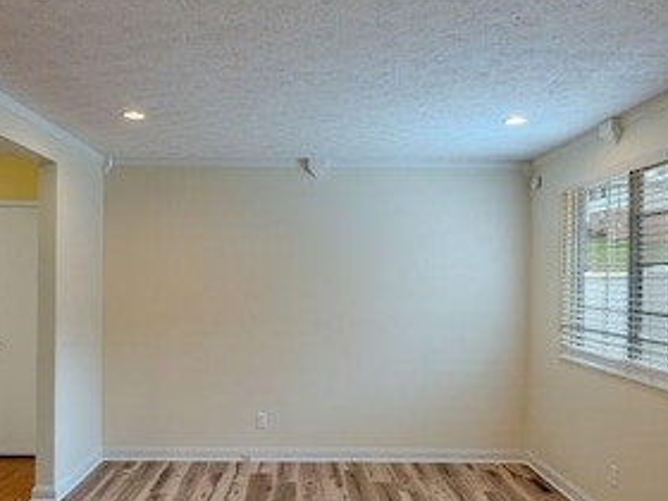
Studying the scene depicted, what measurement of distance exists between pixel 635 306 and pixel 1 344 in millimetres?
4812

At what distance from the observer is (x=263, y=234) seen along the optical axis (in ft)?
17.3

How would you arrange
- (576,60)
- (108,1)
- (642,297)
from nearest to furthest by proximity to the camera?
1. (108,1)
2. (576,60)
3. (642,297)

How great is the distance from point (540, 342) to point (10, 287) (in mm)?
4408

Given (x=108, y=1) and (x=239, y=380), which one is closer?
(x=108, y=1)

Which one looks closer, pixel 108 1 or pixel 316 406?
pixel 108 1

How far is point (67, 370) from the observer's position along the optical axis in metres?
4.36

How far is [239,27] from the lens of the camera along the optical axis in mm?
2481

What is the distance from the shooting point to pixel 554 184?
4.91 m

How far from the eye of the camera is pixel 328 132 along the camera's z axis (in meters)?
4.25

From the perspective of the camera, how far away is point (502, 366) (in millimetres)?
5306

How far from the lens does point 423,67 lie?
299cm

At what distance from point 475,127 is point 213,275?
242 cm

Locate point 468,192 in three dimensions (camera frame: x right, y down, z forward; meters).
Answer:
(1.10, -0.47, 5.37)

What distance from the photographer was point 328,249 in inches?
209

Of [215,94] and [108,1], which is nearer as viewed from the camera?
[108,1]

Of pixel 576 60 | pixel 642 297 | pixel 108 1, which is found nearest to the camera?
pixel 108 1

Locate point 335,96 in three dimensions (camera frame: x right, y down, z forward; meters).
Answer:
(-0.01, -0.81, 3.43)

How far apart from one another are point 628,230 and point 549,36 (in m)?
1.74

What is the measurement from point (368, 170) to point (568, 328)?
2008mm

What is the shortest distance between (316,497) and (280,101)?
2664 millimetres

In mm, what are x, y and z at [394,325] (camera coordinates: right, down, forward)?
(492, 645, 5286)

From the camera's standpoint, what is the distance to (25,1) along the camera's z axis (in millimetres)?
2233
